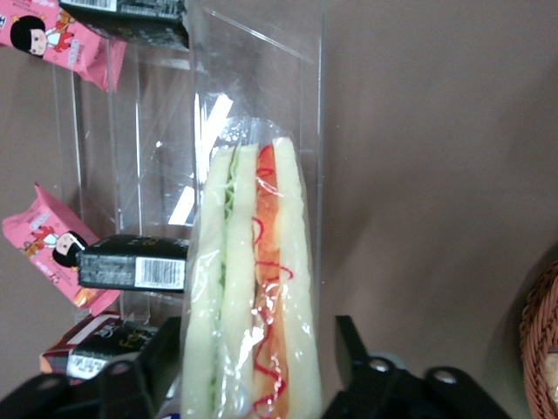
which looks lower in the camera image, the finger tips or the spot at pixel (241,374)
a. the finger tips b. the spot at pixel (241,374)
b

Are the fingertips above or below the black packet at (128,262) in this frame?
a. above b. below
b

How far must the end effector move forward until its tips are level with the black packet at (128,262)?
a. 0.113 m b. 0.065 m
b

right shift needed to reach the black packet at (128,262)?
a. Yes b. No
b

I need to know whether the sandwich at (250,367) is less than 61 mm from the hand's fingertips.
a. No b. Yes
b

